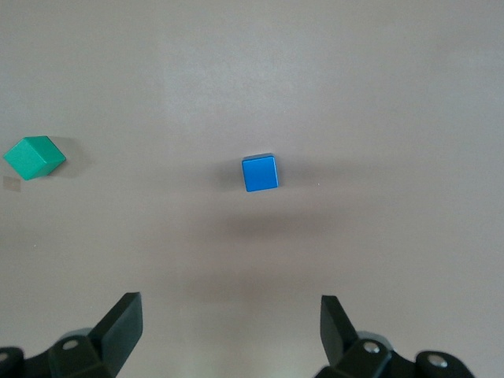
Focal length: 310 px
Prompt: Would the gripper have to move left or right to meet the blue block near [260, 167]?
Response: right

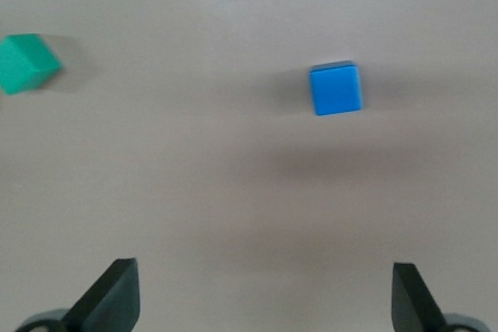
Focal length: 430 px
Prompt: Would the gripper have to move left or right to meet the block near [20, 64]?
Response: left

